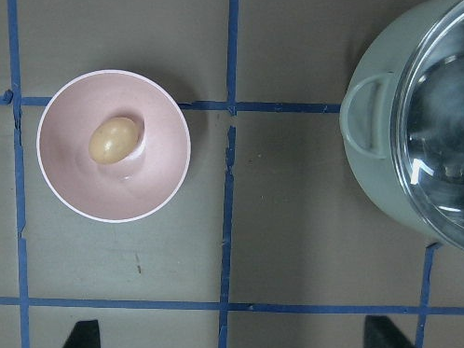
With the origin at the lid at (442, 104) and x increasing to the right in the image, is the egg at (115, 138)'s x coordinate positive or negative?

negative

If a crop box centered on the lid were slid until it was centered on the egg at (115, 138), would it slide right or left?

left

